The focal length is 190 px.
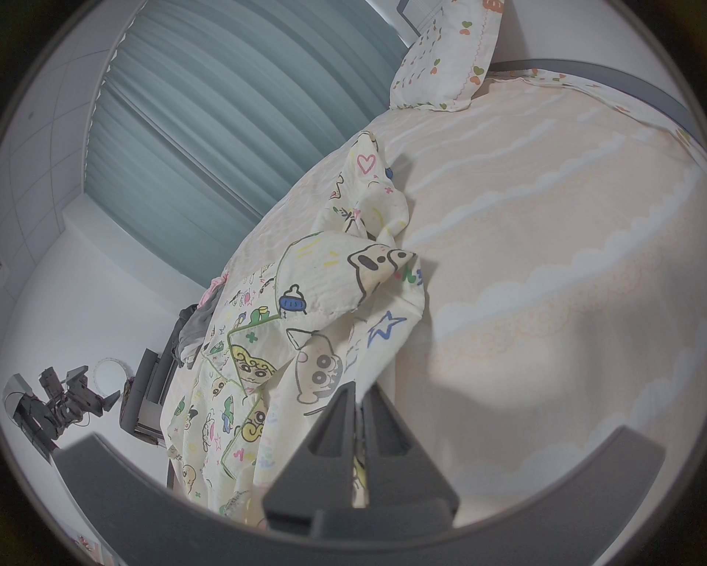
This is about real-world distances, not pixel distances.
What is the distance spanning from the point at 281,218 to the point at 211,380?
58.0cm

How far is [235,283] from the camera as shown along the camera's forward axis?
0.591m

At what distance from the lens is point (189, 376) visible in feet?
1.532

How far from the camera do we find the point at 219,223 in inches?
63.08

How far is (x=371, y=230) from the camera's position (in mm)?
149

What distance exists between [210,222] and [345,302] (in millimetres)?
2151

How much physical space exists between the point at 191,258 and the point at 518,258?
9.127 ft

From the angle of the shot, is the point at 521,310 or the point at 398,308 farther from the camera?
the point at 398,308

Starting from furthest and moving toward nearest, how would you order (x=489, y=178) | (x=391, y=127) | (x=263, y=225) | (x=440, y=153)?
1. (x=263, y=225)
2. (x=391, y=127)
3. (x=440, y=153)
4. (x=489, y=178)

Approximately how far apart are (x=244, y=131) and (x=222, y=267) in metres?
1.586

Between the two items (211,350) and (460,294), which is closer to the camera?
(460,294)

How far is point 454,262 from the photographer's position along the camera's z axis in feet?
0.353

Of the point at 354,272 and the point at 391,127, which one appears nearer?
the point at 354,272

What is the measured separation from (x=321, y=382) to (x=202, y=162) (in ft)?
6.235

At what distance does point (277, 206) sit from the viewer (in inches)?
41.58

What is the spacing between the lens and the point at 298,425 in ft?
0.342

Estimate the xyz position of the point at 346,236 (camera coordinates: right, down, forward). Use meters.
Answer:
(-0.004, -0.030, 0.121)

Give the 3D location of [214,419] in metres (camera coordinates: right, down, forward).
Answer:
(-0.196, 0.192, 0.196)

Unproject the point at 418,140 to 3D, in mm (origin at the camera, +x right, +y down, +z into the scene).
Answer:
(109, -235, 260)

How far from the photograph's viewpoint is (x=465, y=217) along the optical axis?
122mm

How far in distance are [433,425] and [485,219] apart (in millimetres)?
127

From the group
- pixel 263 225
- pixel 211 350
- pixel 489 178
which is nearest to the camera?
pixel 489 178

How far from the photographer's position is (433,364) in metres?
0.085
